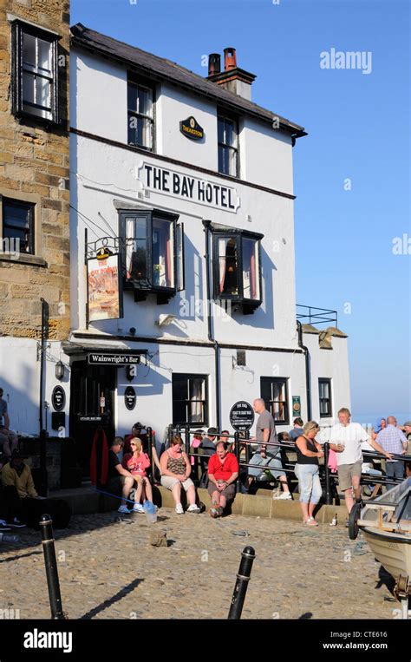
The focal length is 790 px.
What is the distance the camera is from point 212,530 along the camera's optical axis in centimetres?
1241

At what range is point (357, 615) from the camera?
7.95 metres

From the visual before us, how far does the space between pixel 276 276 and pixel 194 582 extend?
511 inches

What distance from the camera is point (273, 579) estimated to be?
937 centimetres

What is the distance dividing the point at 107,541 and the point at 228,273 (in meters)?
9.47

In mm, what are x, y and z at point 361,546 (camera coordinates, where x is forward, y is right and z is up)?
(11195, 2220, -3067)

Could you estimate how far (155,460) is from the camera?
15.0 metres

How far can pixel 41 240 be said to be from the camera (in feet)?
49.8

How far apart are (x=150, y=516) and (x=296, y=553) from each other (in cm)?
290

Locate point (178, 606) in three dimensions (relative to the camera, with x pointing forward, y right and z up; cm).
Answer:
(808, -28, -284)

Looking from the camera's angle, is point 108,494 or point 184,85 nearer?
point 108,494

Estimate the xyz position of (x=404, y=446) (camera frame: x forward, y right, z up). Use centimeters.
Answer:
(1600, 406, -235)

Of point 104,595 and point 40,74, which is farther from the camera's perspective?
point 40,74

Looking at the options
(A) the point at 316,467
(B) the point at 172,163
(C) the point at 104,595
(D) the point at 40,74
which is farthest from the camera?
(B) the point at 172,163

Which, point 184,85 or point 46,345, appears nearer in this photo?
point 46,345

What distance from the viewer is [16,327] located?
14.6 metres

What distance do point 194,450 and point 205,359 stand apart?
2.69m

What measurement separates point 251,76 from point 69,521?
50.0 feet

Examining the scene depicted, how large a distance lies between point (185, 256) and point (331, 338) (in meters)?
6.84

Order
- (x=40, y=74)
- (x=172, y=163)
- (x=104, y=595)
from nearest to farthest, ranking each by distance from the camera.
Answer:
(x=104, y=595) < (x=40, y=74) < (x=172, y=163)

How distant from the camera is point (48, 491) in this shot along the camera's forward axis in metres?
14.0

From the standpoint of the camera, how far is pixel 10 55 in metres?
14.8

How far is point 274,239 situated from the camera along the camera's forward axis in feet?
69.7
